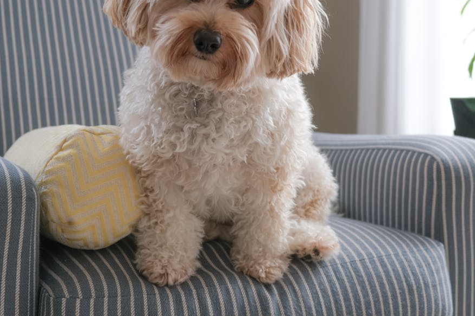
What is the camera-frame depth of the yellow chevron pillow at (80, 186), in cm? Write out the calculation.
Opposite edges: (4, 157), (126, 157)
Actual span across the view ~ 21.6 cm
Apparent span = 126 - 4 = 122 px
Focal length ~ 660 px
Depth = focal length * actual span / apparent span = 660 * 21.6 / 122 = 116.9 cm
